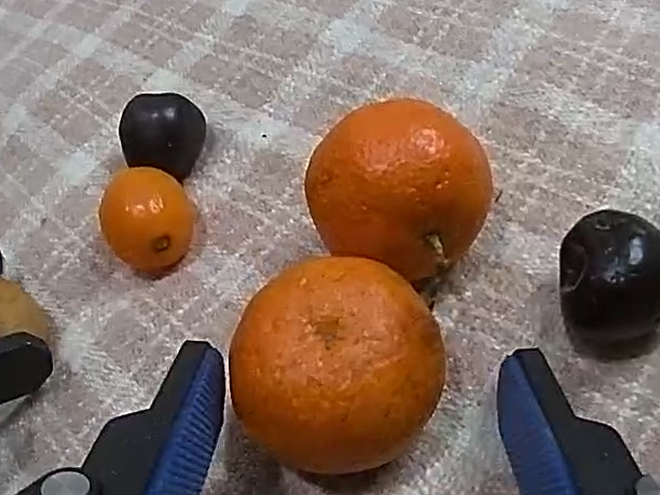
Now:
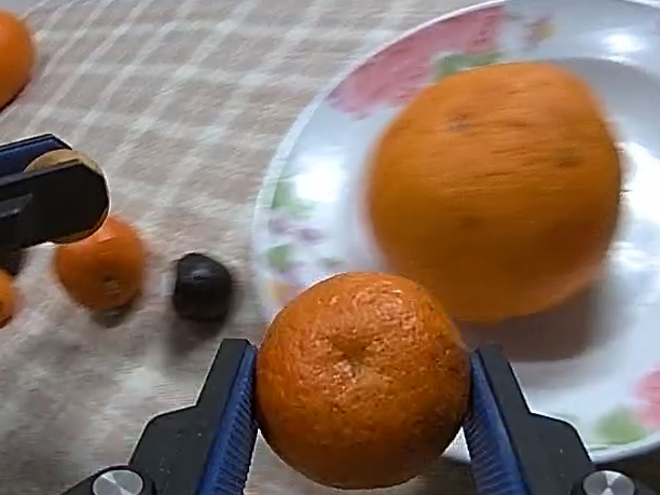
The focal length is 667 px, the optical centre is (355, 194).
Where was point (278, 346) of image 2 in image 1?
moved
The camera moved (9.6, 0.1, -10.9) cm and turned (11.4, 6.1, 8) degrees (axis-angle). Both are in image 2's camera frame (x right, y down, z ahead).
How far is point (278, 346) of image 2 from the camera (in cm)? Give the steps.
In image 1: it moved, so can't triangulate
Depth by eye ≈ 10.9 cm
